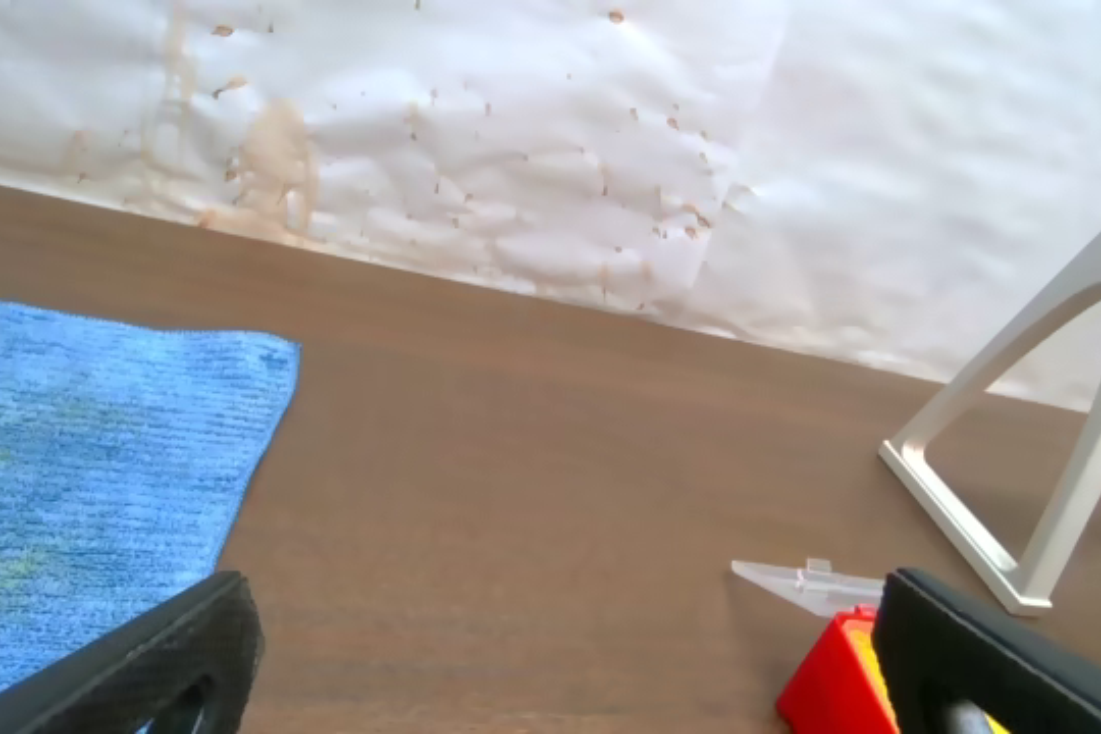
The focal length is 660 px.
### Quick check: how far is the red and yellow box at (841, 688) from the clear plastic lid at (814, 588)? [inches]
4.5

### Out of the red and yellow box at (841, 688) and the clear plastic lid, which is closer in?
red and yellow box

